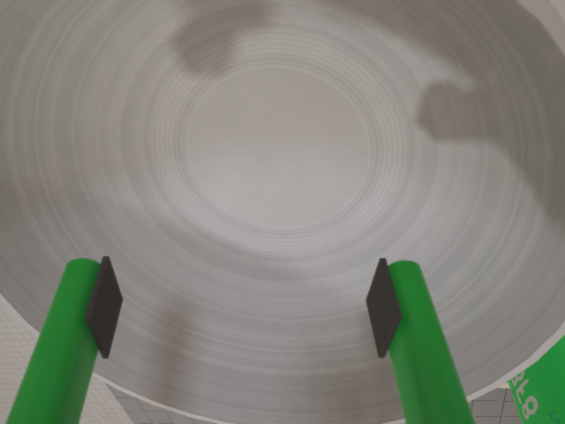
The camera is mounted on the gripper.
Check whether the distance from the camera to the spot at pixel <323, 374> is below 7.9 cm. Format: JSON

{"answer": false}

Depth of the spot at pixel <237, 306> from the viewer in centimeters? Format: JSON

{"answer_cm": 21.2}

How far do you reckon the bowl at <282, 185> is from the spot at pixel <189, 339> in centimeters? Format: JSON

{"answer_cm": 8.3}

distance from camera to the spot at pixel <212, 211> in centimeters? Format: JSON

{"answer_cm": 20.5}

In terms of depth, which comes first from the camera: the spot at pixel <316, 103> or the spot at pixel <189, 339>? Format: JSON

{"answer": "spot at pixel <316, 103>"}

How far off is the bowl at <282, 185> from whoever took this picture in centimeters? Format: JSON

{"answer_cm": 19.4}

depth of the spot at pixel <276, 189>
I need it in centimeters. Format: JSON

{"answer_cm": 19.5}

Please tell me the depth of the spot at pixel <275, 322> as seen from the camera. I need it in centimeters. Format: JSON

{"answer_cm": 21.1}

